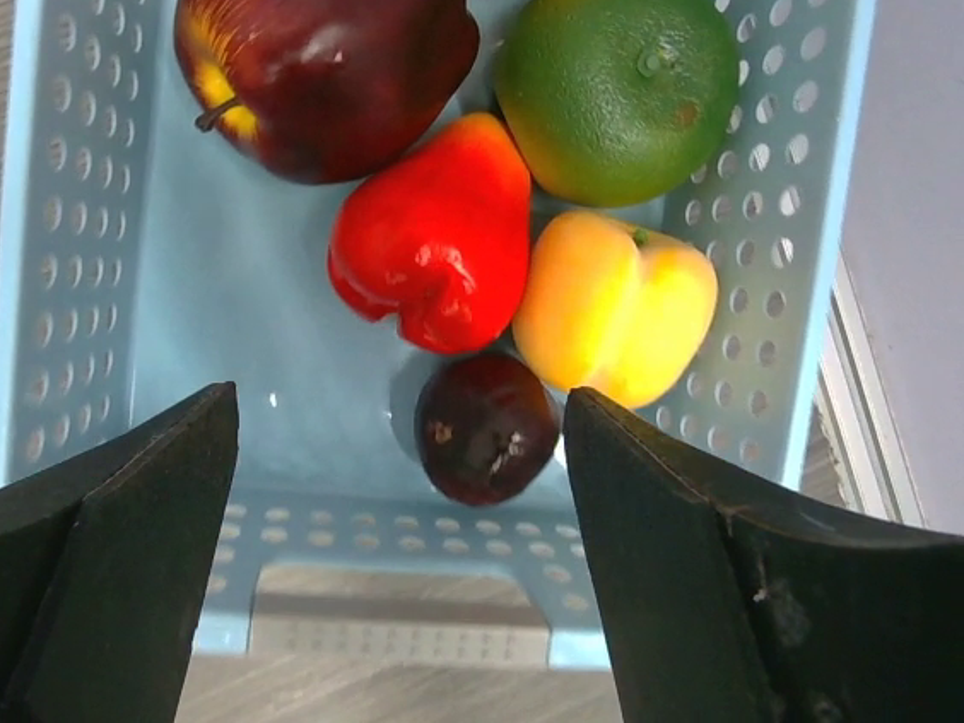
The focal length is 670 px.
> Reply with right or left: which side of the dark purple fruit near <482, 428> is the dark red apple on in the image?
left
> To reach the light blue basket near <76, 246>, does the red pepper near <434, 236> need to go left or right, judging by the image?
left
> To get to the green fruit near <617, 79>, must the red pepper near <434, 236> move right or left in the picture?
right
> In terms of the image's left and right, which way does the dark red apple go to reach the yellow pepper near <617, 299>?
right
